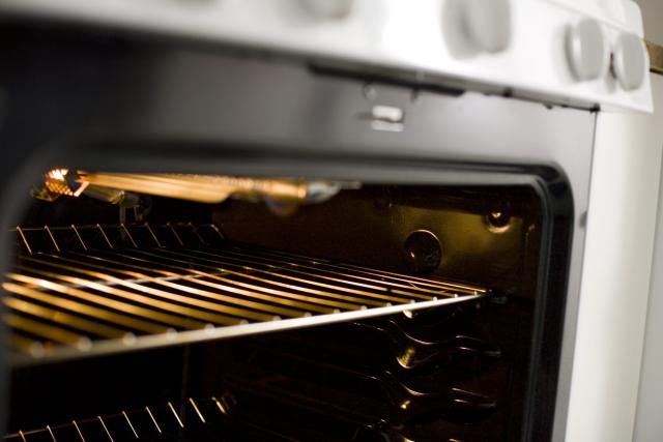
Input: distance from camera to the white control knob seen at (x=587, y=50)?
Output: Approx. 912 mm.
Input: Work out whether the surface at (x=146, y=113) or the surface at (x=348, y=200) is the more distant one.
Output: The surface at (x=348, y=200).
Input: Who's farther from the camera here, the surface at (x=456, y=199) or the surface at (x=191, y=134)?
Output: The surface at (x=456, y=199).
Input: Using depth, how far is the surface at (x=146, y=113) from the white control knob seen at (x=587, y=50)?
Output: Approx. 386 mm.
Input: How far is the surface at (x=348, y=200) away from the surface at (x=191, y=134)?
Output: Approx. 411 mm.
